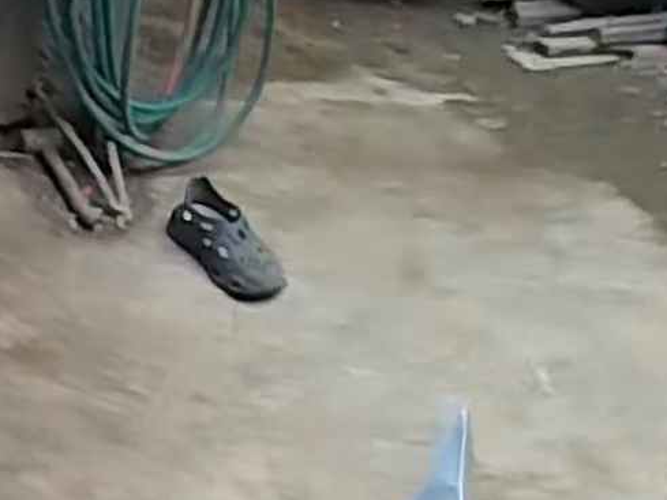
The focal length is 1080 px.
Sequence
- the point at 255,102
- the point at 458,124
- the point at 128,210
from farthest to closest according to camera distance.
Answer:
the point at 458,124 > the point at 255,102 > the point at 128,210

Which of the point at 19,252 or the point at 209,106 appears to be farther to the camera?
the point at 209,106

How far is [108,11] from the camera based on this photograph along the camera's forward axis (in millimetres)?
1964

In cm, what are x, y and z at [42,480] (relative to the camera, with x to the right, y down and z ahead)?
(-34.7, 27.7, 127.0)

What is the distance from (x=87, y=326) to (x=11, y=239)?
10.84 inches

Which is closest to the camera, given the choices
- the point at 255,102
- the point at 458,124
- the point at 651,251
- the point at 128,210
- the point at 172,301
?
the point at 172,301

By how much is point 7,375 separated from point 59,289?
8.32 inches

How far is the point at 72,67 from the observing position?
6.391 feet

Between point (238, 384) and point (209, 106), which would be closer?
point (238, 384)

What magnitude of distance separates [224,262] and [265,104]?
0.859 m

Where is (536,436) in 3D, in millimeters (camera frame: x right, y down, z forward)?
(273, 255, 1538)

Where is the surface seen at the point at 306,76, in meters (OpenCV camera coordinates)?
(-0.074, -0.461, 2.892)

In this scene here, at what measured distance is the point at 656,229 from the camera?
7.496ft

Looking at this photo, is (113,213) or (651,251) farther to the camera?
(651,251)

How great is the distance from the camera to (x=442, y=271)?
194.1cm

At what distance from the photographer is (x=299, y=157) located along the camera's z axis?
2.364m

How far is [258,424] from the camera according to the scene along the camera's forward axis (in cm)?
144.3

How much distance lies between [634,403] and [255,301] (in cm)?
57.4

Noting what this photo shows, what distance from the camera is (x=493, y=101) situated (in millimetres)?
2854

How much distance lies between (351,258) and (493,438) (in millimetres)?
481

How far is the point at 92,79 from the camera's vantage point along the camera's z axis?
6.478 ft

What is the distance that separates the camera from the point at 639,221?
2281 millimetres

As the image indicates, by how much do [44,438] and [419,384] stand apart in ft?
1.831
